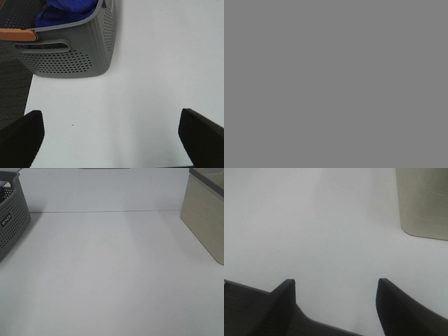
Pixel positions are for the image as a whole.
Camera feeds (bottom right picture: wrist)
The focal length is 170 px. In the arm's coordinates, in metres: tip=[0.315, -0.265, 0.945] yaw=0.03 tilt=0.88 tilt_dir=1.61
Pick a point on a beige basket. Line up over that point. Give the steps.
Beige basket: at (423, 201)
Spot straight below the gripper: (334, 324)
Error right in the picture ≈ 0.174 m
Error up in the picture ≈ 0.212 m
Picture right, in the arm's axes = (cos(yaw), sin(yaw)) = (cos(0.03), sin(0.03)) = (1.000, 0.030)
Picture up, in the arm's axes = (-sin(yaw), cos(yaw)) = (-0.030, 1.000)
Move = error right * picture right + error up * picture up = 0.174 * (1.000, 0.030) + 0.212 * (-0.030, 1.000) = (0.168, 0.217) m
Target = tip + move = (0.315, -0.265) + (0.168, 0.217) = (0.483, -0.048) m
Distance to move = sqrt(0.168^2 + 0.217^2) = 0.274 m
Lined up before the move (within 0.02 m)? 0.274 >= 0.02, so no
